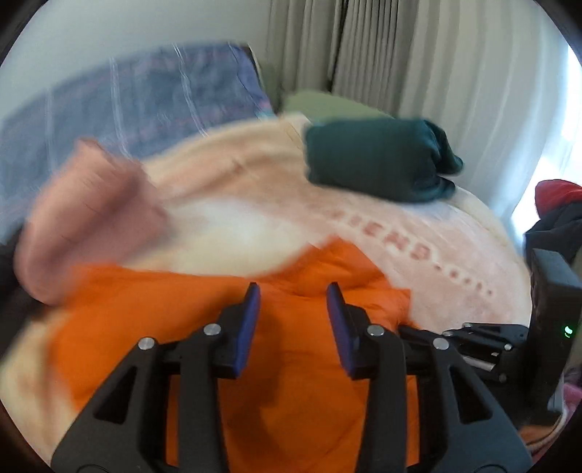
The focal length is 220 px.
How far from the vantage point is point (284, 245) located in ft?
0.804

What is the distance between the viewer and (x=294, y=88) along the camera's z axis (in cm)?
116.5

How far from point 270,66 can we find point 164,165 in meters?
0.995

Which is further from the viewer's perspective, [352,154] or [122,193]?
[352,154]

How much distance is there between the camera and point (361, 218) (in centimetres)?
28.7

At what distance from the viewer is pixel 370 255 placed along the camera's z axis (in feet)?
0.780

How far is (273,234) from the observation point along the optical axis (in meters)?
0.259

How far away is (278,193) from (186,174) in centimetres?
21.5

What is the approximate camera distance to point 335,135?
0.373 meters

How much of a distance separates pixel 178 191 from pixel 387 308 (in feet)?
1.369

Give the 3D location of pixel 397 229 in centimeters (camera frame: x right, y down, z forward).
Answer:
(13.7, -0.5, 27.1)

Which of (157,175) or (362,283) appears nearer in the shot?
(362,283)

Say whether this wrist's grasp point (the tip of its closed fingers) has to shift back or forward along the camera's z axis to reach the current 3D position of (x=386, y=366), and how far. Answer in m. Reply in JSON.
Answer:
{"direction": "back", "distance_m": 0.076}

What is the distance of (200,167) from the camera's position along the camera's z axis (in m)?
0.461

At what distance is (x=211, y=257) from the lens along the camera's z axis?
0.226 m

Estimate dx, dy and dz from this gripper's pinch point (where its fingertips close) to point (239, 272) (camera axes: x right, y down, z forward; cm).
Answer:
(-5.0, 0.4, 8.2)

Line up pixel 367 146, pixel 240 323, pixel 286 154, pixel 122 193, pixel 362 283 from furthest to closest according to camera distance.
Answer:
pixel 286 154, pixel 367 146, pixel 122 193, pixel 362 283, pixel 240 323

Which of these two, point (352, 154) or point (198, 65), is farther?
point (198, 65)

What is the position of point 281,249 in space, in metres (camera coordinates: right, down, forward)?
(-0.011, 0.018, 0.240)

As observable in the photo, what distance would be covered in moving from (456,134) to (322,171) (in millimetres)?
768

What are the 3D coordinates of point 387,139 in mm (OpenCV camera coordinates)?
(144, -140, 295)

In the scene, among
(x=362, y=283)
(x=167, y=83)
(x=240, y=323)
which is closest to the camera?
(x=240, y=323)

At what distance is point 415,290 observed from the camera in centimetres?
20.3

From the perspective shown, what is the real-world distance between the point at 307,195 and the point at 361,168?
10.3cm

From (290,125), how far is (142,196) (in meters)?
0.518

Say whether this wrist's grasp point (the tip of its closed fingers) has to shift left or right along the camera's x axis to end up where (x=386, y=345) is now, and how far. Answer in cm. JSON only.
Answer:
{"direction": "right", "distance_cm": 3.2}

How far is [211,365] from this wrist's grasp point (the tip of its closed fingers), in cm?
7.8
